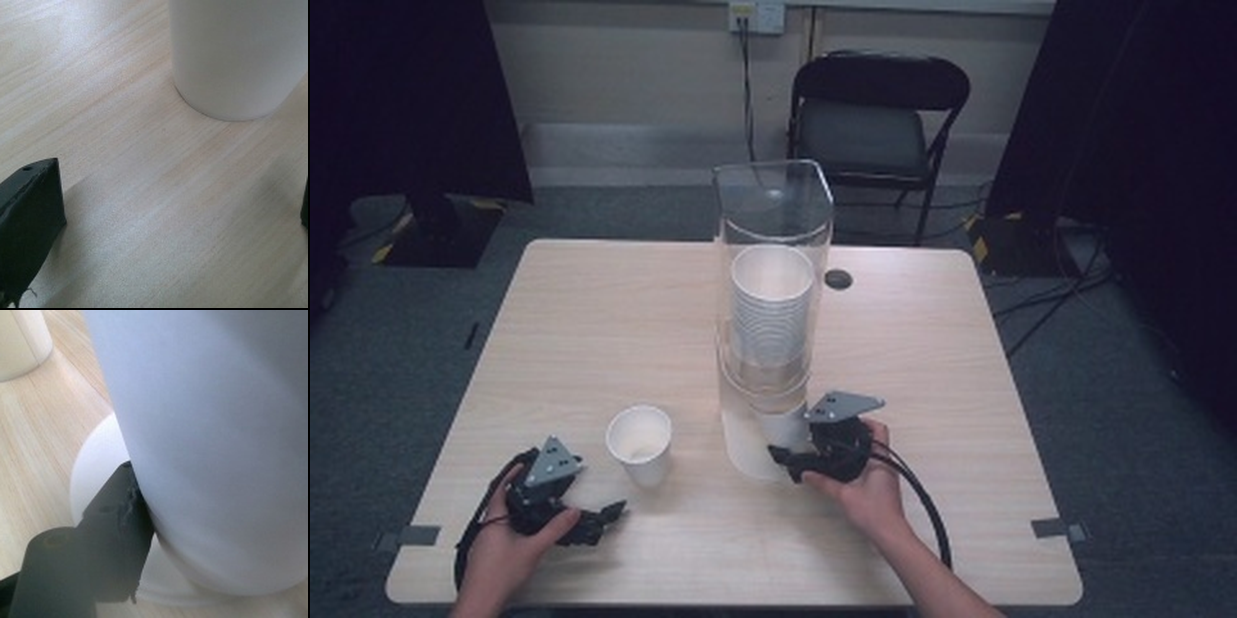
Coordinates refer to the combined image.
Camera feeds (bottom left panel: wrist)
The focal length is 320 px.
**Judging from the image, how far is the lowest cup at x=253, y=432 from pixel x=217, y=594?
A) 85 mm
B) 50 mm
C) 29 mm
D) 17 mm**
A) 85 mm

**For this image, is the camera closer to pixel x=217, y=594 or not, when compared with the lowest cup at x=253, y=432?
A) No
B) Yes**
A) No

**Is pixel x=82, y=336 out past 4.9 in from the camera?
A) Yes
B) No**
A) Yes

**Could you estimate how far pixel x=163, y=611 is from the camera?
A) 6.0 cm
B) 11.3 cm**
B) 11.3 cm

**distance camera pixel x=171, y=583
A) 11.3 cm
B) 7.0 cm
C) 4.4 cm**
A) 11.3 cm

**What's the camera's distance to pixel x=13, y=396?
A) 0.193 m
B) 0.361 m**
A) 0.193 m

